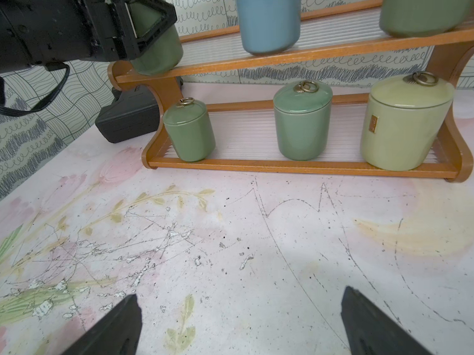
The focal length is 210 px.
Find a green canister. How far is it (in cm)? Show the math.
Position in the image: (302, 101)
Opposite edges: (275, 117), (329, 123)
Span in pixels = sqrt((329 - 275)^2 + (123 - 117)^2) = 54 px
Physical span ≈ 7.5 cm
Distance from the camera = focal length * physical span / span in pixels = 210 * 7.5 / 54 = 29.2 cm
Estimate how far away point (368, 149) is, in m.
0.283
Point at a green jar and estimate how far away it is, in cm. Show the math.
Position in the image: (187, 124)
Opposite edges: (169, 135), (210, 123)
Span in pixels = sqrt((210 - 169)^2 + (135 - 123)^2) = 43 px
Physical span ≈ 7.0 cm
Distance from the camera = focal length * physical span / span in pixels = 210 * 7.0 / 43 = 34.2 cm
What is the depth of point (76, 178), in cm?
47.1
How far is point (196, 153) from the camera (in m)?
0.361
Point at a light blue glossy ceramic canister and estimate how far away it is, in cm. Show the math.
Position in the image: (268, 18)
Opposite edges: (239, 27), (300, 27)
Span in pixels = 300 - 239 = 61 px
Physical span ≈ 7.1 cm
Distance from the camera = focal length * physical span / span in pixels = 210 * 7.1 / 61 = 24.4 cm
